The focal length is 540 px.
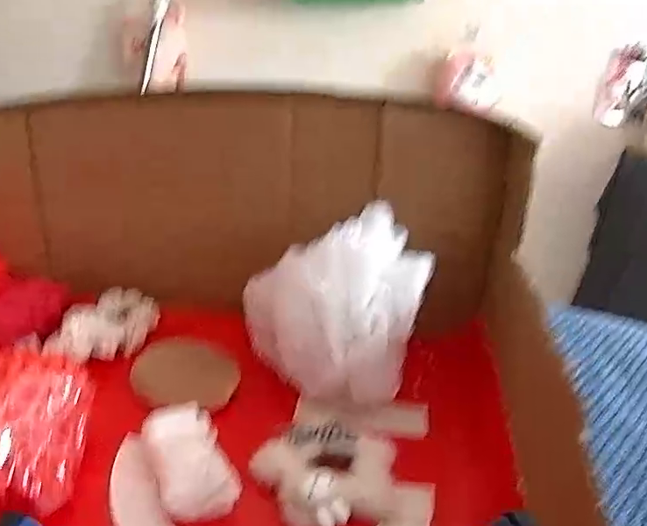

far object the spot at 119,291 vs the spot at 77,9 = spot at 77,9
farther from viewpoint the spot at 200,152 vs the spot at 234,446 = spot at 200,152
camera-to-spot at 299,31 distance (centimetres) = 118.4
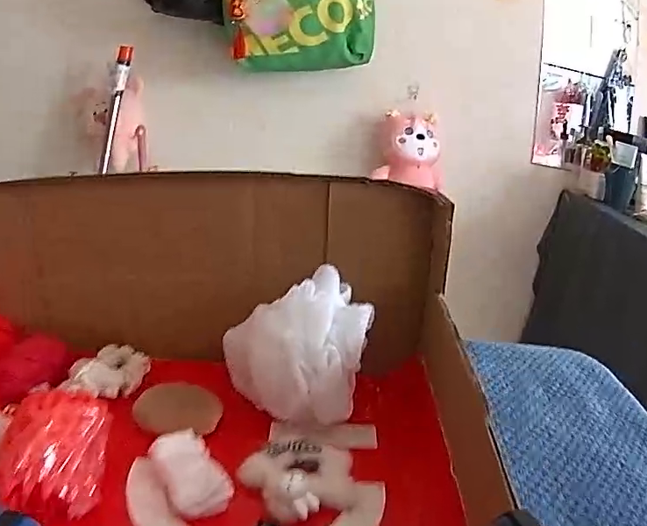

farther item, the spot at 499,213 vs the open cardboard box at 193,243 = spot at 499,213
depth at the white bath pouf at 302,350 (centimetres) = 28.8
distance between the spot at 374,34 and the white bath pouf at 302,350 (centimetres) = 110.9
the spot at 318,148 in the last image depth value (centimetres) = 133.2
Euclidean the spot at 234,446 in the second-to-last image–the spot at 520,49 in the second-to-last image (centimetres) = 121.1
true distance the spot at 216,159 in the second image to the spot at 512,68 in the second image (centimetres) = 79.5
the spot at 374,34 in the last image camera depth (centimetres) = 121.0
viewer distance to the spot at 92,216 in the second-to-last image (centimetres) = 30.9
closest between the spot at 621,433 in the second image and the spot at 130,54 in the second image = spot at 621,433 in the second image
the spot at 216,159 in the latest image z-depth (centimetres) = 133.6
